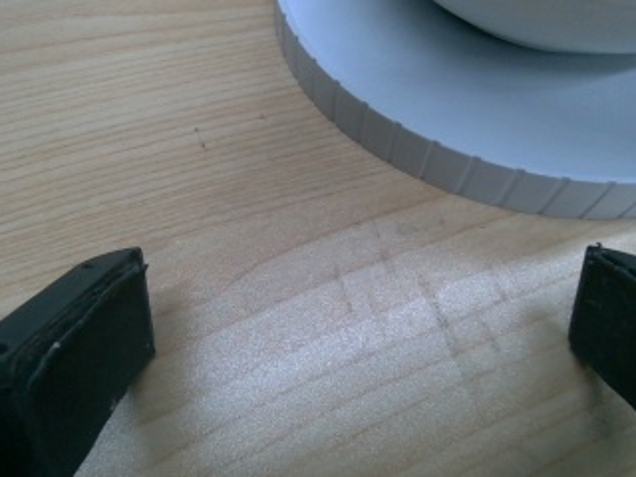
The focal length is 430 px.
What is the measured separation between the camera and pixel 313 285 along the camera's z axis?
0.106 metres

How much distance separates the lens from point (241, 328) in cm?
10.1

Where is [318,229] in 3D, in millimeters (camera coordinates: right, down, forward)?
(0, -2, 113)

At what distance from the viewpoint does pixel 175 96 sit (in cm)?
13.4

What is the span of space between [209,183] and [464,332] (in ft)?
0.252

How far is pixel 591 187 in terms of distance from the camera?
0.105 m

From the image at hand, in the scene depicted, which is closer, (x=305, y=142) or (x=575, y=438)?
(x=575, y=438)

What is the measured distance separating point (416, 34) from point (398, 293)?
0.252 ft

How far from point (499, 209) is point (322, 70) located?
6.1 centimetres

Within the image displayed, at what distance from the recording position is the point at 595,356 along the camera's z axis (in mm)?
76

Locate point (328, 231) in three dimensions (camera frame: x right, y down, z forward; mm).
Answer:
(3, -2, 113)

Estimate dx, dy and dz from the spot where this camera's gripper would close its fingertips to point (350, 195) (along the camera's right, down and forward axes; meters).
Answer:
(0.000, -0.018, 0.006)

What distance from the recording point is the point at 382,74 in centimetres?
11.8

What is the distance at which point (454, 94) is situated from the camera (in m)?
0.116

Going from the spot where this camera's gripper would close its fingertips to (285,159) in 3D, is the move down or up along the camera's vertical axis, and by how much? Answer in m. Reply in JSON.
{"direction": "up", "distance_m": 0.029}

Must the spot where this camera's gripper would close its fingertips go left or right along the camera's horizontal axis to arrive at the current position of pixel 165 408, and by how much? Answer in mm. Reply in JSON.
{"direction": "left", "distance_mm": 41}

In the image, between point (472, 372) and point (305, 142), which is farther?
point (305, 142)

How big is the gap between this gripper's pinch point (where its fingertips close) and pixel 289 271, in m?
0.017

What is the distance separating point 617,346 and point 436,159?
59mm

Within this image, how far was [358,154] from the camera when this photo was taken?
124 millimetres

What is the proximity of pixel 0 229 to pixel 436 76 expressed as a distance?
0.124 metres

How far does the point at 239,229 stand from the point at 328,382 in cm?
4.5

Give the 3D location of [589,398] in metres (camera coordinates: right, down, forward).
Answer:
(0.058, 0.034, 0.092)

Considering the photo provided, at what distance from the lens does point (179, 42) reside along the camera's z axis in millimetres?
146
